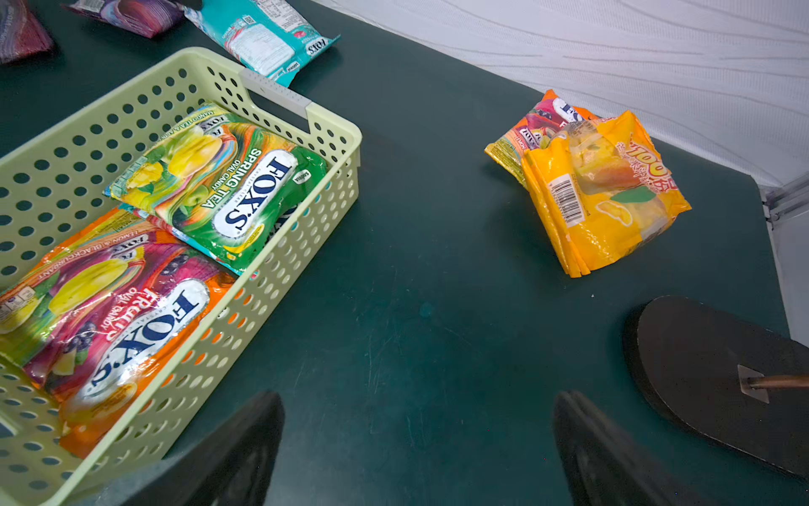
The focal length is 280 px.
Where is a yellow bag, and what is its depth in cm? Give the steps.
Position in the image: (608, 197)
Edges: (563, 130), (634, 249)
Size in the image = √((634 - 563)² + (249 - 130)²) = 139 px
True size ≈ 13.9 cm
Depth = focal length · true size / size in the image = 280 · 13.9 / 139 = 28.0 cm
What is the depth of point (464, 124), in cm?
41.6
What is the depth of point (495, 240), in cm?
33.4
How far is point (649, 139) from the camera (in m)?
0.334
